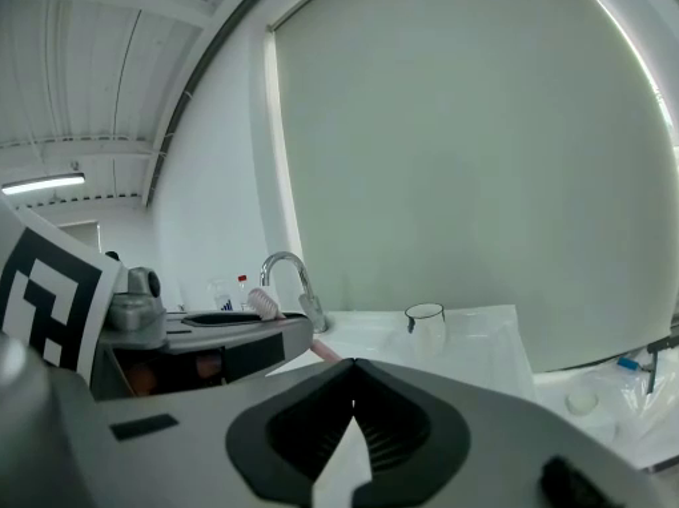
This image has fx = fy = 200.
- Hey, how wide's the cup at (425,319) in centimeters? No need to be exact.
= 7
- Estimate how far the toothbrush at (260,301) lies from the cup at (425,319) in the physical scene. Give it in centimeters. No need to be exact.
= 30
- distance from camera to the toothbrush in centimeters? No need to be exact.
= 13
